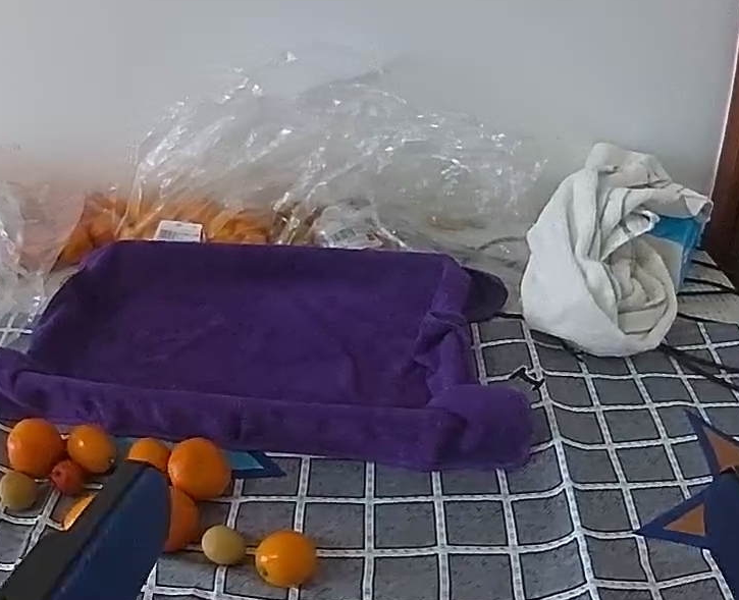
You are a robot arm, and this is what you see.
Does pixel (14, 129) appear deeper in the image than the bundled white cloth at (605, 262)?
yep
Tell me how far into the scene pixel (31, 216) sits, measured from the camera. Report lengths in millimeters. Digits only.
585
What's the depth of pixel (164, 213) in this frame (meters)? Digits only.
0.636
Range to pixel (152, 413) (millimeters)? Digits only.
414
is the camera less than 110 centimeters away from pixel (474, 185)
yep
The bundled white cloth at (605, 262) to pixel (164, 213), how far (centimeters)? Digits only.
44.1
